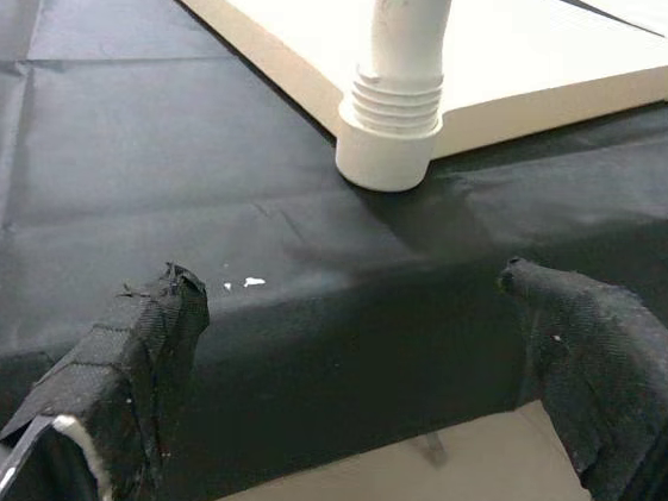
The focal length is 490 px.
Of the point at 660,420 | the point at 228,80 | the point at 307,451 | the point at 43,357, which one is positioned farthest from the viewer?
the point at 228,80

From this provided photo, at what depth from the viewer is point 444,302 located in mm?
233

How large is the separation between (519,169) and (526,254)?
6.7 cm

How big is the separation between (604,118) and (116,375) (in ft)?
1.22

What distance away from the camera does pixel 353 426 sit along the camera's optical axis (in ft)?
0.83

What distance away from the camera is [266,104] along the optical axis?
1.074ft

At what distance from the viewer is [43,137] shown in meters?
0.29

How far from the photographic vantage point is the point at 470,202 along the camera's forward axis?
25.5 cm

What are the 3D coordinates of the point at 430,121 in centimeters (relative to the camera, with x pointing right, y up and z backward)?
(4.7, 6.3, -23.5)

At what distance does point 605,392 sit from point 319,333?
14.9 cm

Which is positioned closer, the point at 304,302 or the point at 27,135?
the point at 304,302

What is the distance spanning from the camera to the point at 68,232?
0.23 m

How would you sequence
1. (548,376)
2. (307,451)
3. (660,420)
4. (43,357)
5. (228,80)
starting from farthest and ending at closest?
(228,80), (307,451), (43,357), (548,376), (660,420)

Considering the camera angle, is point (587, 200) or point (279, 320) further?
point (587, 200)

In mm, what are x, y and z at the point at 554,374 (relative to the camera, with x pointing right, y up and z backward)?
(39, -22, -86)

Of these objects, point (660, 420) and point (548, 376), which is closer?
point (660, 420)

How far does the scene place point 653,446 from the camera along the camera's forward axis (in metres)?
0.06

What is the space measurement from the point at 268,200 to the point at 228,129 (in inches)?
2.98

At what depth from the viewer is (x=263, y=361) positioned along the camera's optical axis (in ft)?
0.68

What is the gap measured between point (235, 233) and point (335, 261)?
0.165 ft

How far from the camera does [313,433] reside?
0.24m

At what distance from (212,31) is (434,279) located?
1.096 ft

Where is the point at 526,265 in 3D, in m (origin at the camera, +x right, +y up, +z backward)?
(0.040, -0.003, -0.101)
